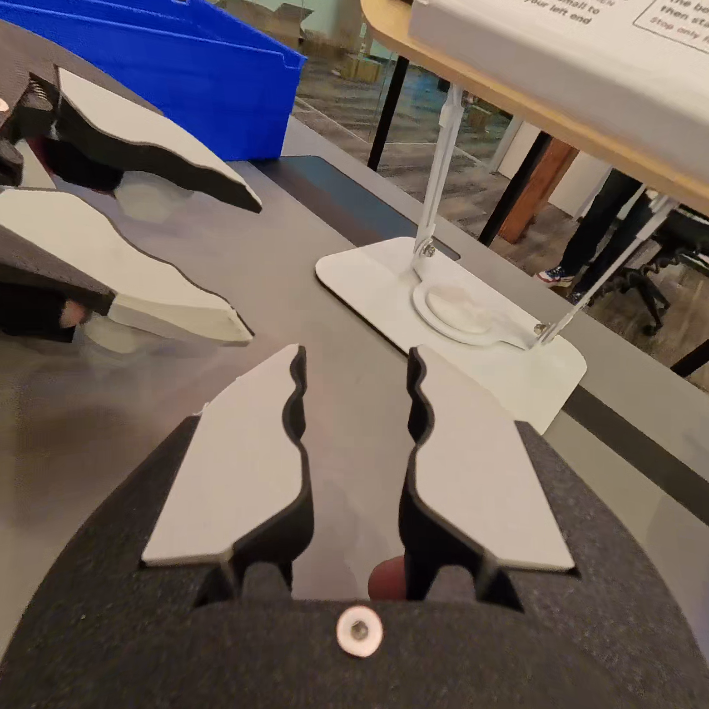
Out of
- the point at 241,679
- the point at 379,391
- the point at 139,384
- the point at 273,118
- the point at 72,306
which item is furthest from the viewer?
the point at 273,118

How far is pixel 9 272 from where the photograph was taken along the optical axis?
115 mm

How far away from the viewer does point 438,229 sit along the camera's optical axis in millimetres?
466

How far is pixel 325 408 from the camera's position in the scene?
22.0 cm

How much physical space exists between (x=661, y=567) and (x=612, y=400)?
14.2cm

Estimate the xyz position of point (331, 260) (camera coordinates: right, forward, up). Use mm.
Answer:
(-20, 333, 82)

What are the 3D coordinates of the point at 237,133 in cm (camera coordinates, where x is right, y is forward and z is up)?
(-12.4, 40.9, 23.2)

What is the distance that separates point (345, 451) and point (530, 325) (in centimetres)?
24.4

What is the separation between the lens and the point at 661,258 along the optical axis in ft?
6.753

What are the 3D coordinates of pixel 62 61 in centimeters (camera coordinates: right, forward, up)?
(-11.7, 15.7, 11.7)

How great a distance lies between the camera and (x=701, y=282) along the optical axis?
321.5 centimetres

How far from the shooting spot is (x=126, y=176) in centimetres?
18.6

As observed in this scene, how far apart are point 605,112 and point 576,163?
3.904 metres

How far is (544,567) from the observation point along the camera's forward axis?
5.8 centimetres

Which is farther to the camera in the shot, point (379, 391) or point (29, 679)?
point (379, 391)

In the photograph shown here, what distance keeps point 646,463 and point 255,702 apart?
1.057 ft

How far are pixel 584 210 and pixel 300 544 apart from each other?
160.25 inches

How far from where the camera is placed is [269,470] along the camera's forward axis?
0.076 metres

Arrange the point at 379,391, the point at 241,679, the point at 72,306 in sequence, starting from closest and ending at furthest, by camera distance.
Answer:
the point at 241,679 < the point at 72,306 < the point at 379,391

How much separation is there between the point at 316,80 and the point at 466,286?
4867 millimetres

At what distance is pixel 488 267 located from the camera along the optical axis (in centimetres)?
42.7

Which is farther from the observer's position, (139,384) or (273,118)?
(273,118)

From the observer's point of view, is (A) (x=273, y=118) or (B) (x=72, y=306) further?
(A) (x=273, y=118)
